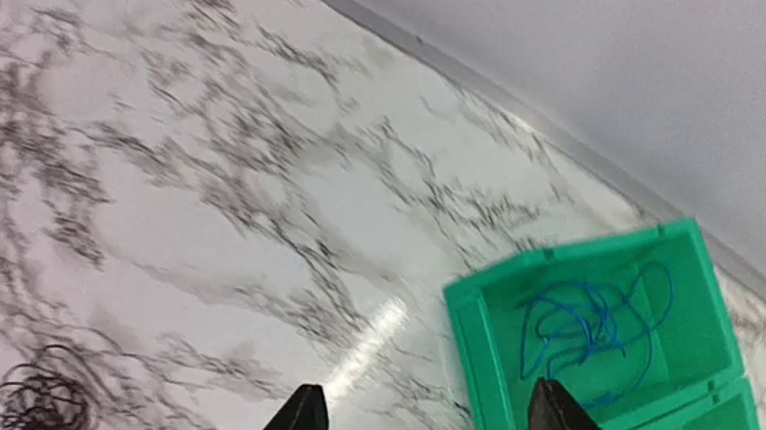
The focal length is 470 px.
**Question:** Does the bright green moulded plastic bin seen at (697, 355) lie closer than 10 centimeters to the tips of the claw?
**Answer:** no

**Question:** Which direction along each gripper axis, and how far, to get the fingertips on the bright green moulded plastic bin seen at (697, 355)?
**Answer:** right by 19.6 centimeters, then down by 15.8 centimeters, then forward by 13.3 centimeters

